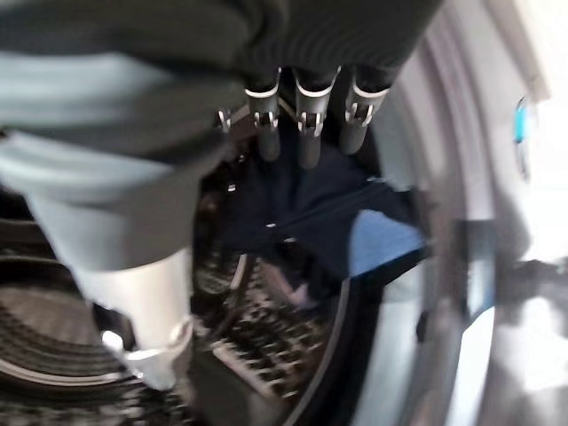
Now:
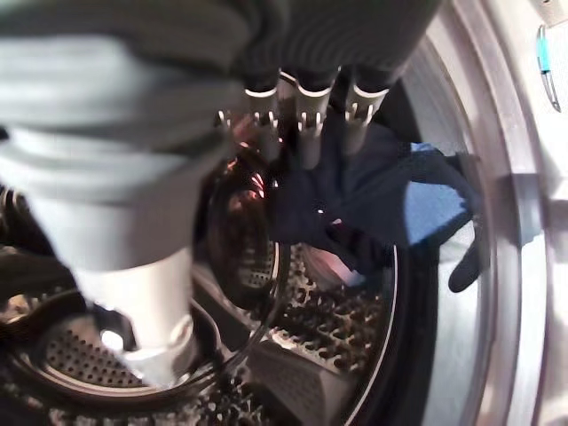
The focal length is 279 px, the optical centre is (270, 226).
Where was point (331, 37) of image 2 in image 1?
on the gripper
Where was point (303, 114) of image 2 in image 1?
on the gripper
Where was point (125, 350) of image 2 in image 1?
on the gripper
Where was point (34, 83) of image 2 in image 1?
on the gripper
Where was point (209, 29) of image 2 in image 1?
on the gripper
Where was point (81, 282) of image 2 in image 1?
on the gripper
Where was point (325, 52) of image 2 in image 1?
on the gripper
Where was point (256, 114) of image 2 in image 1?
on the gripper
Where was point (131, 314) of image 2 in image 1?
on the gripper
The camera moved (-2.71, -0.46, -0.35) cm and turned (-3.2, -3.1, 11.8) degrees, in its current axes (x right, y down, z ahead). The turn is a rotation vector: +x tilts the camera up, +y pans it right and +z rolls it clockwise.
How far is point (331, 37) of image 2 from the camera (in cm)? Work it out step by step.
Match in image 1: it moves with the camera, so can't triangulate
Depth ≈ 6.2 cm
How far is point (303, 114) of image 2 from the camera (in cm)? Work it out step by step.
Match in image 1: it moves with the camera, so can't triangulate
Depth ≈ 13.9 cm
